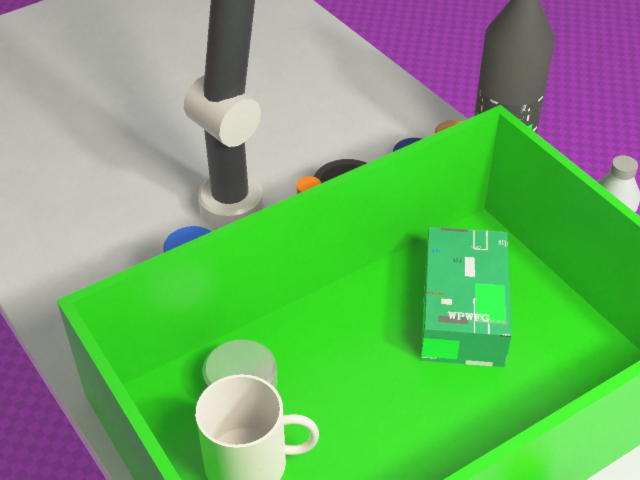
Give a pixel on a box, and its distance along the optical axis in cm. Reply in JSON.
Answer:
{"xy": [466, 297], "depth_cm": 117.1}

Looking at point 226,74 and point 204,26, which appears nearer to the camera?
point 226,74

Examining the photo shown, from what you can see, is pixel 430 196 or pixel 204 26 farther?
pixel 204 26

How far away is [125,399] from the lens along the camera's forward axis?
3.096 feet

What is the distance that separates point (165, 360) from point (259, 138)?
43.1cm

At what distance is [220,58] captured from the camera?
117.5 centimetres

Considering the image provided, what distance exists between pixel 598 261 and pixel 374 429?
341mm

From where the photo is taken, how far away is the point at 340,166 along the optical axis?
1365 millimetres

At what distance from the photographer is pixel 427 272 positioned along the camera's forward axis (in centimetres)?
120.0

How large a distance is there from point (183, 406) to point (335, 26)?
79.9 centimetres

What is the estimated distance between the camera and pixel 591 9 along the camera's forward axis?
2.87 metres

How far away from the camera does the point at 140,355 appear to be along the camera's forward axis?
1145mm

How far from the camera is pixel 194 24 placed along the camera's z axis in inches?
66.53

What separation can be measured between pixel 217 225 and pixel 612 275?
51.5cm

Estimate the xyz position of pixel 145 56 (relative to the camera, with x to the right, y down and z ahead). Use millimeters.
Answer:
(-287, -302, 1625)

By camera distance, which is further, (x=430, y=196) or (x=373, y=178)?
(x=430, y=196)

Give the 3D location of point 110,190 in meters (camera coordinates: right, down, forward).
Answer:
(-0.297, -0.070, 1.399)

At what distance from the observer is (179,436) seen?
3.642 feet
